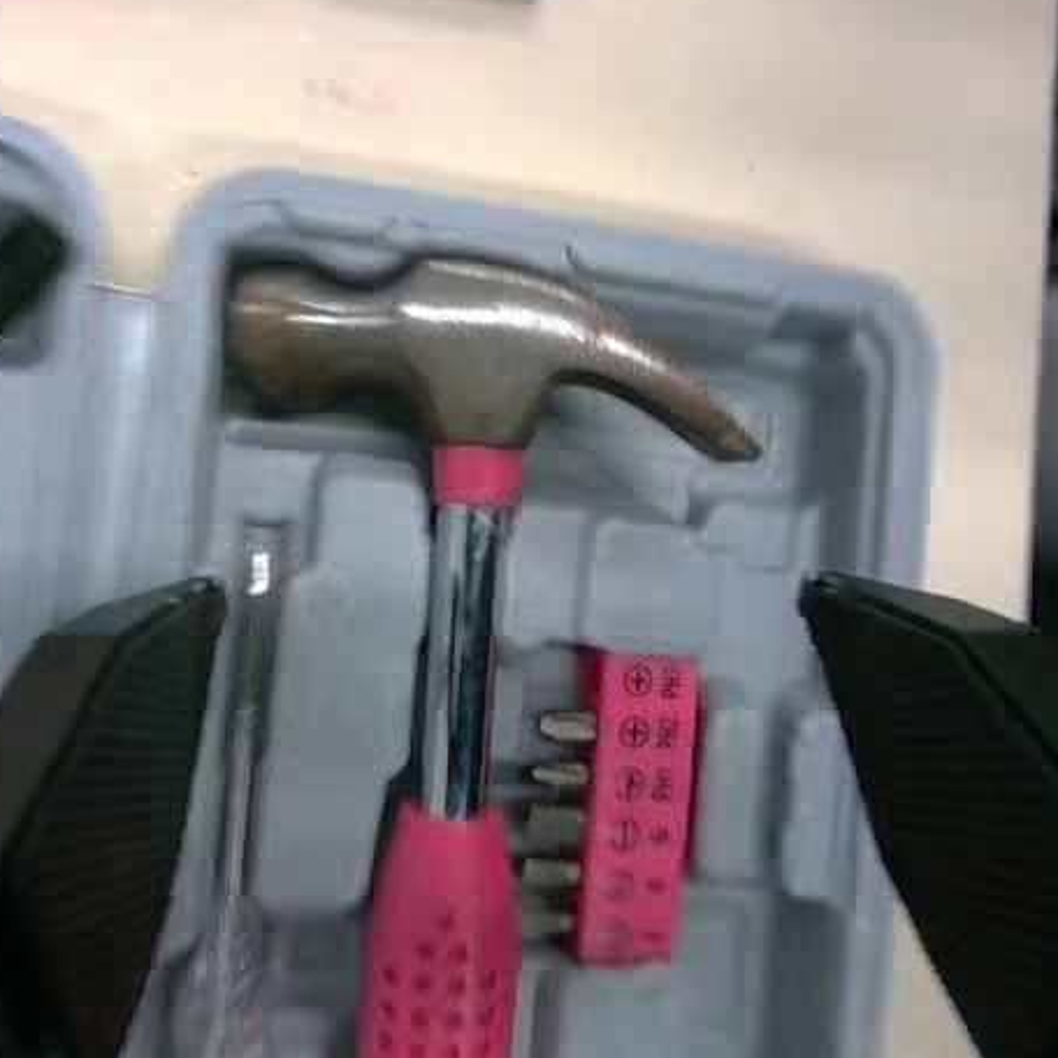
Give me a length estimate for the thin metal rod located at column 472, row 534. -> 45 mm
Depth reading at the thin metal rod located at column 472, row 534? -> 134 mm
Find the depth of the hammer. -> 127 mm
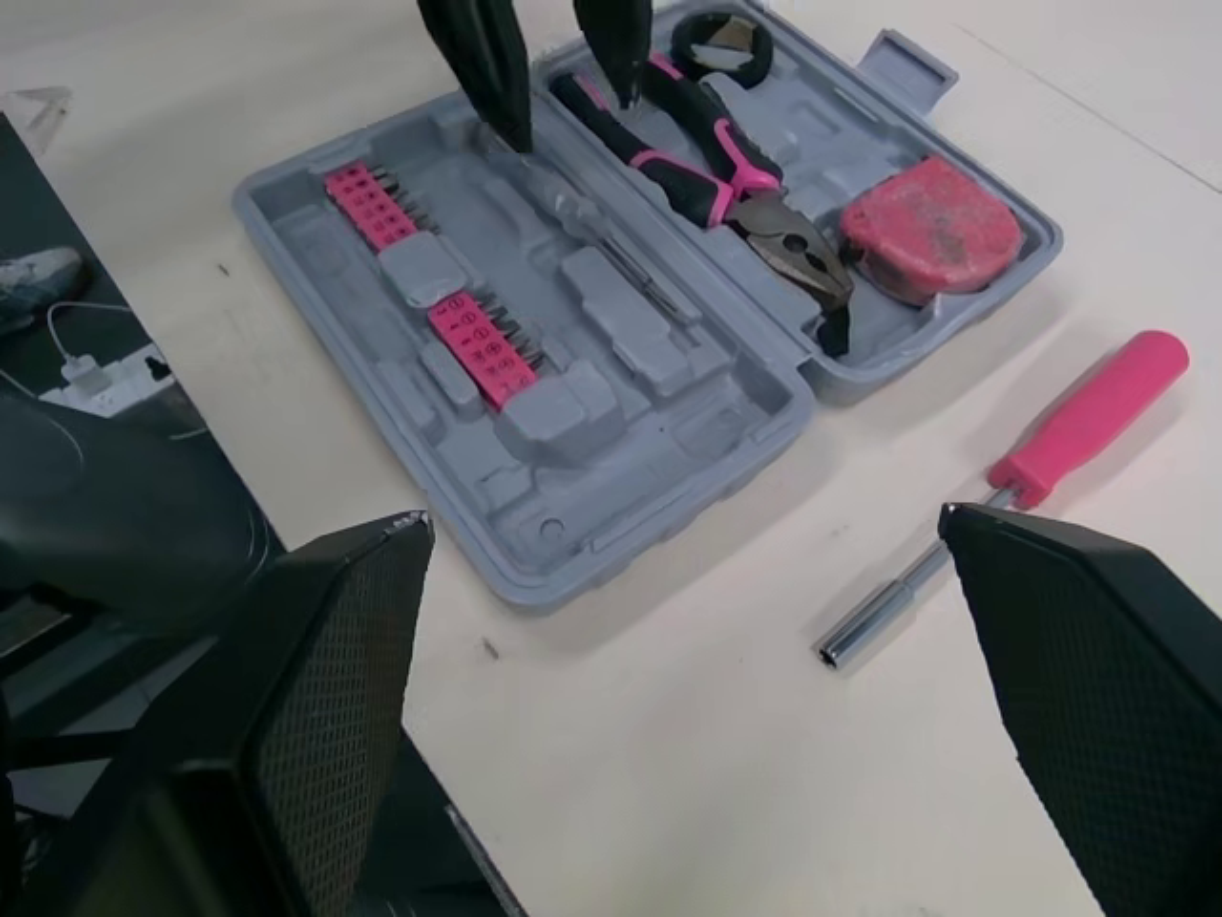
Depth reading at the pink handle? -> 255 mm
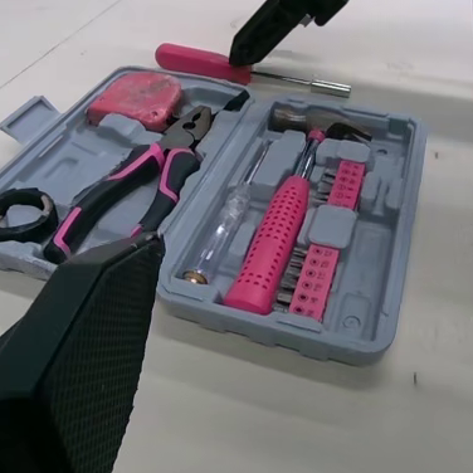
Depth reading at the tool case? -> 323 mm
